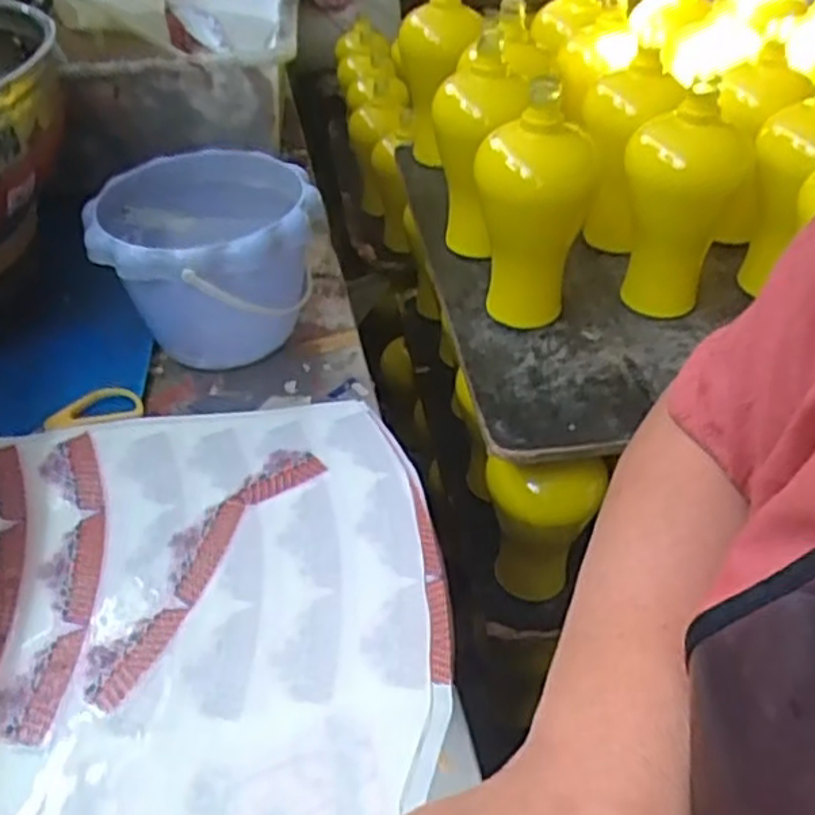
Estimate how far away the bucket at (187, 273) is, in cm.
60.8
